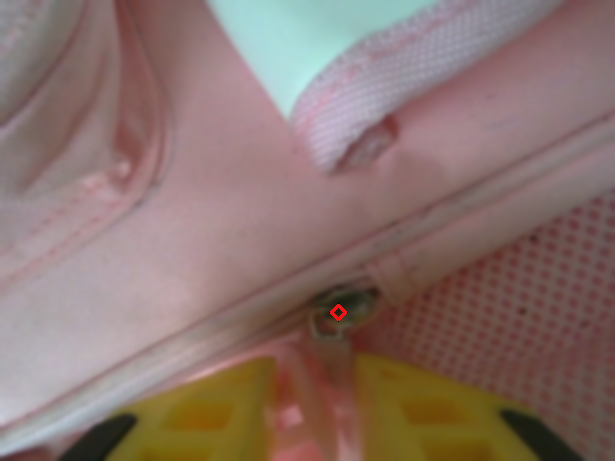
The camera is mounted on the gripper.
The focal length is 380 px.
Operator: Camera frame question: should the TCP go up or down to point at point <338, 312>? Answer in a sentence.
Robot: To be aimed dead at point <338, 312>, I should move in my camera view up.
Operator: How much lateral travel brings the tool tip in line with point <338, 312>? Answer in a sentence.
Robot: Compared with the fingertips, point <338, 312> sits off to the side by 5 millimeters to the right.
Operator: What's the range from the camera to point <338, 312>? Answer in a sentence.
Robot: Along the camera's viewing axis, point <338, 312> is 86 millimeters out.
